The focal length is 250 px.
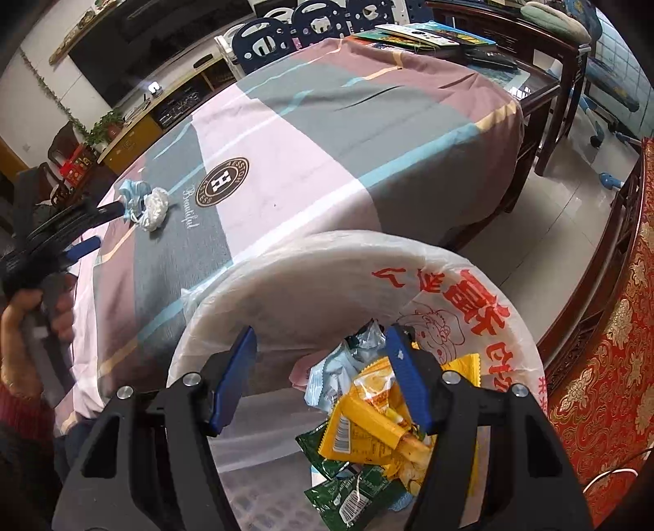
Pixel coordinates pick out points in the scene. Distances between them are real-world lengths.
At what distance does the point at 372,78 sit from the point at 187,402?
0.42 m

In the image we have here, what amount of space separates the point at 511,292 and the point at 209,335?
67.0cm

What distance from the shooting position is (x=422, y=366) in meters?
0.08

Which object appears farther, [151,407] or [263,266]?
[263,266]

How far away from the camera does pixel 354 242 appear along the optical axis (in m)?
0.17

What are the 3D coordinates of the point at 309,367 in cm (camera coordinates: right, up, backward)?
(-1.7, -12.3, -28.6)

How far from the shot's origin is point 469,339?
0.508 feet

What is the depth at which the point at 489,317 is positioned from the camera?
0.429 ft

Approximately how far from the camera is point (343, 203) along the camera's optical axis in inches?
8.08

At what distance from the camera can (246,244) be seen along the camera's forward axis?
21.7 cm

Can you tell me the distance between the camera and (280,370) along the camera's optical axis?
0.27 metres

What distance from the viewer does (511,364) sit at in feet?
0.38

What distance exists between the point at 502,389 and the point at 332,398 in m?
0.15

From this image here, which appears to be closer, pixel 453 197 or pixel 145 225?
pixel 453 197

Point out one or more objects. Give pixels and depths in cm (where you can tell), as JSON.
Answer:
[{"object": "mask", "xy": [133, 192], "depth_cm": 31.4}, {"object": "red-gold chair", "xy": [605, 327]}, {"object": "bag-lined bin", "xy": [286, 286], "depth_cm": 19.9}]

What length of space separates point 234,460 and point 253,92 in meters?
0.57

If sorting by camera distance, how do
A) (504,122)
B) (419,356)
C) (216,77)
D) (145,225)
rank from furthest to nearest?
(216,77) → (145,225) → (504,122) → (419,356)

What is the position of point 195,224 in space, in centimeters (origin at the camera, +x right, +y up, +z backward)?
(-14.6, 4.6, -25.7)
